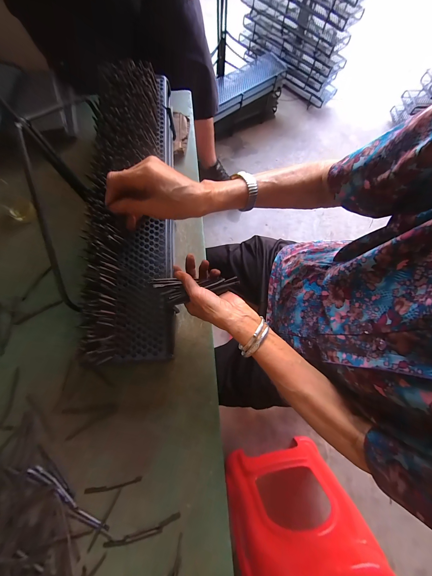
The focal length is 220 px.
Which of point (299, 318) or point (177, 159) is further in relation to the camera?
point (177, 159)

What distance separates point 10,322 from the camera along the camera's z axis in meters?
0.443

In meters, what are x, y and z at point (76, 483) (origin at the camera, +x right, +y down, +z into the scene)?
(-0.243, 0.341, 0.378)

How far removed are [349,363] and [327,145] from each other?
1.689 meters

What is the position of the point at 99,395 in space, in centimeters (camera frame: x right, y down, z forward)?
(-22.1, 20.5, 41.3)

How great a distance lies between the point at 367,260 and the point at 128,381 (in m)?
0.438

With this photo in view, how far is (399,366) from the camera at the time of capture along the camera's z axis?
21.0 centimetres

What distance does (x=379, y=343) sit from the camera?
237mm

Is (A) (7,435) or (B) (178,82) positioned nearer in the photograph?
(A) (7,435)

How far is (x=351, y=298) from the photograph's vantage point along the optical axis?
0.287m

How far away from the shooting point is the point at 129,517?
14.41 inches

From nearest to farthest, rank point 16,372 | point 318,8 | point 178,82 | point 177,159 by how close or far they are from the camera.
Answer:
point 16,372 → point 177,159 → point 178,82 → point 318,8

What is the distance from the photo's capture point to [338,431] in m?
0.275

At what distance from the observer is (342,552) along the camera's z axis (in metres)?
0.504

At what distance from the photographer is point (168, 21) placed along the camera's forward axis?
0.596 metres

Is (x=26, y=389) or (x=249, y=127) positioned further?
(x=249, y=127)

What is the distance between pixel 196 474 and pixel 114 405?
193 mm

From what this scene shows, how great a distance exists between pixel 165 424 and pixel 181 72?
1020 millimetres

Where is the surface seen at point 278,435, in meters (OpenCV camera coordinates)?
(0.262, 0.620, 0.911)

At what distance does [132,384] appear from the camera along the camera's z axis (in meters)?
0.416

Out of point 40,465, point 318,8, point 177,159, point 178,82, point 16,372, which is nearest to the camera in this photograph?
point 40,465

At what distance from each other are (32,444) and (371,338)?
566 millimetres

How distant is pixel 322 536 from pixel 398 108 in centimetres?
213.1
